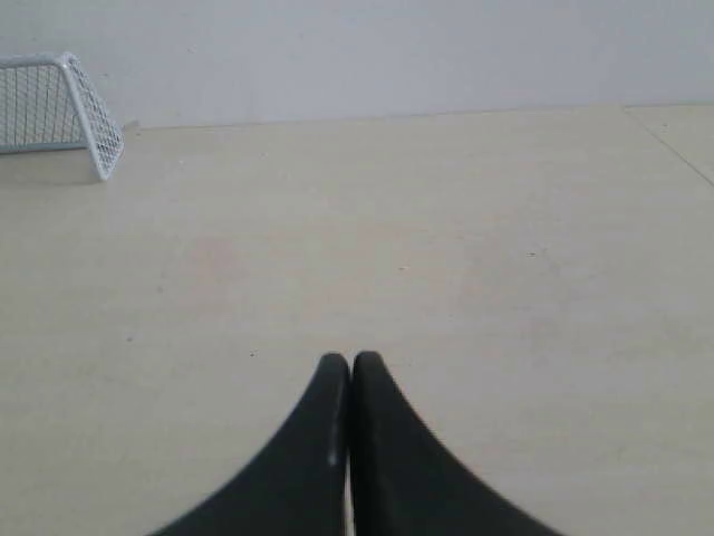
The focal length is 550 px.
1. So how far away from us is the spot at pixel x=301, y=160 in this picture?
60 centimeters
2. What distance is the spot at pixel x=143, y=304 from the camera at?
41 centimeters
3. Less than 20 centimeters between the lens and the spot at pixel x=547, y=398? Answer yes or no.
no
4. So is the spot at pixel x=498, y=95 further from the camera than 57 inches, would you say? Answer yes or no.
no
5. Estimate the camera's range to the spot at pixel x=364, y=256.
45 centimeters
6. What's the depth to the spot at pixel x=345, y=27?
60 centimeters
